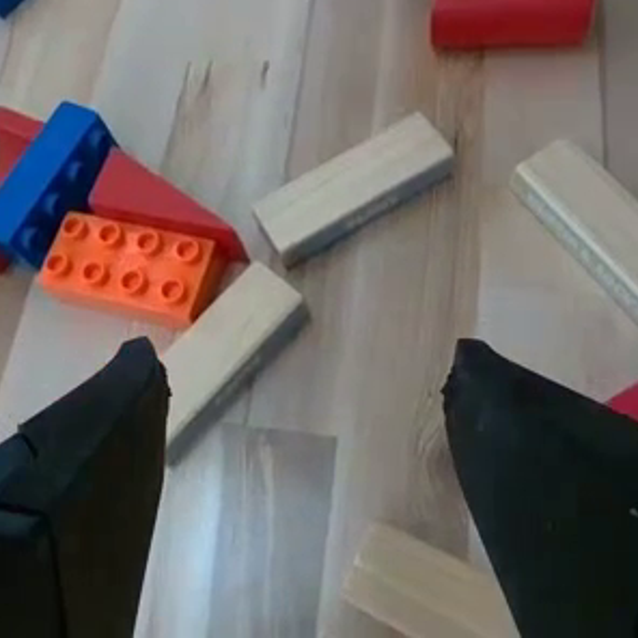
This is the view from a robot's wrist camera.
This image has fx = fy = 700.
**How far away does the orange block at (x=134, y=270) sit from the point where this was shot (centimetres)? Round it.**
Around 26 cm

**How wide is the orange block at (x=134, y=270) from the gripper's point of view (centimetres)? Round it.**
Around 3 cm

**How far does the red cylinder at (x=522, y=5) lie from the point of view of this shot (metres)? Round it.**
Around 0.27 m

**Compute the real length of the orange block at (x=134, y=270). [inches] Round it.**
Around 3 in

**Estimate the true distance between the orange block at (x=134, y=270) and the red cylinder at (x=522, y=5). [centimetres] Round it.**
Around 18 cm

